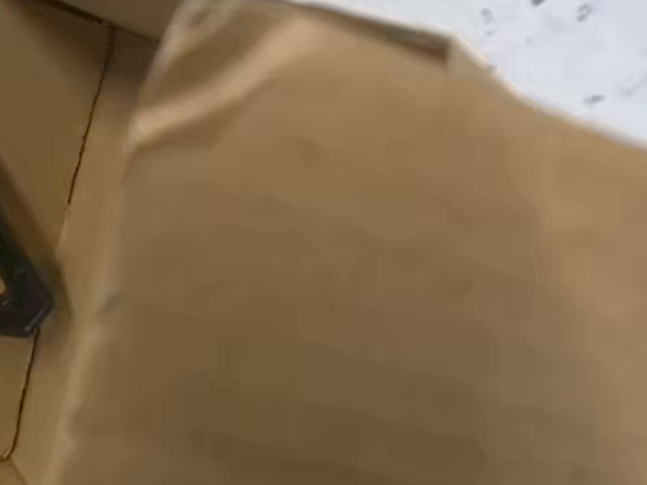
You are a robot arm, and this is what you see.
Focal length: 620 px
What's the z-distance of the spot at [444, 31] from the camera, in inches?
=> Around 5 in.
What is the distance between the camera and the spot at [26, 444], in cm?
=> It's about 18 cm away.
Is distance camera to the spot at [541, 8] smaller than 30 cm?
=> yes
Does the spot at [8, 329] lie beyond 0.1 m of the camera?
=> yes
